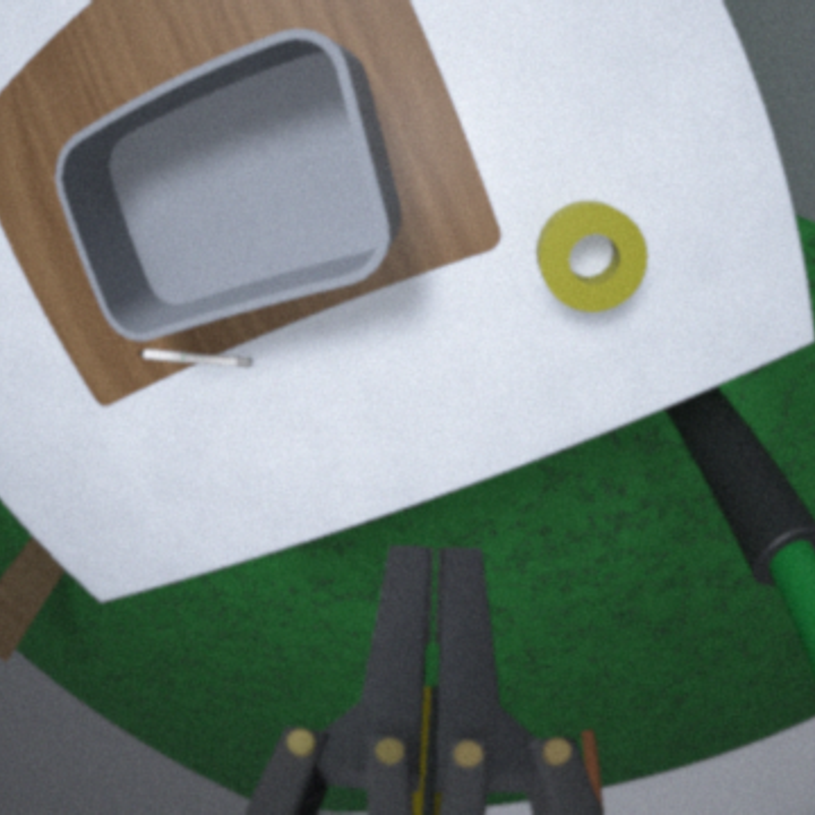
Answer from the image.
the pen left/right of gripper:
Left.
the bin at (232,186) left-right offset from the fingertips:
Left: 138 mm.
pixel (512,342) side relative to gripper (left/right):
Right.
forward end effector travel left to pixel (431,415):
234 mm.
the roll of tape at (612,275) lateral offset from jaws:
Right: 104 mm.
